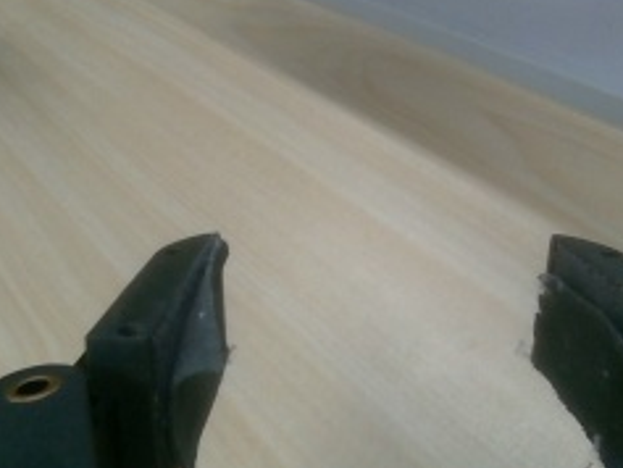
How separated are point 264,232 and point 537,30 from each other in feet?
0.49

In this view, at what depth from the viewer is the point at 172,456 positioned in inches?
2.91

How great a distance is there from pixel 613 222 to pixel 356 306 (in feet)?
0.29

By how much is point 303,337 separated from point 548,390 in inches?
2.93

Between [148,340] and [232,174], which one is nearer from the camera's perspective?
[148,340]

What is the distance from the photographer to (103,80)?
31.2cm

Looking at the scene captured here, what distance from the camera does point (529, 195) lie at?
0.20 m

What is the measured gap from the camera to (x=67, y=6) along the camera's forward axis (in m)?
0.38

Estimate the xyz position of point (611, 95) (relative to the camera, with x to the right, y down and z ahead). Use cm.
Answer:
(11.2, -5.1, 20.8)

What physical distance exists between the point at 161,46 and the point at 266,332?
8.02 inches

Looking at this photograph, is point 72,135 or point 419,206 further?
point 72,135

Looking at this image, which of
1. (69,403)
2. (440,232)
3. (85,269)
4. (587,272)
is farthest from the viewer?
(85,269)

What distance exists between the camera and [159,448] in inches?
2.81

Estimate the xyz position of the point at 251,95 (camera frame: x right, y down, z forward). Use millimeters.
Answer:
(-28, -66, 273)

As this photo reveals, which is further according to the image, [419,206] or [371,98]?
[371,98]

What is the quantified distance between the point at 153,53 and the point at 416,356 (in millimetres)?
233

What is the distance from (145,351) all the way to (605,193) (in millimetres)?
177

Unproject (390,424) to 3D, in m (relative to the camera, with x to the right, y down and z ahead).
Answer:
(0.022, 0.054, 0.160)

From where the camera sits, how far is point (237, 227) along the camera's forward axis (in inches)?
8.72

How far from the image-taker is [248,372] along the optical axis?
7.11 inches

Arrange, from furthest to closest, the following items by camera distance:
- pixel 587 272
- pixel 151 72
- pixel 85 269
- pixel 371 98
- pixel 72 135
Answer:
pixel 151 72 → pixel 72 135 → pixel 371 98 → pixel 85 269 → pixel 587 272

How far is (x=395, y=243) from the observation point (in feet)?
0.66

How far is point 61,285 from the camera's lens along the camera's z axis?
22.2cm
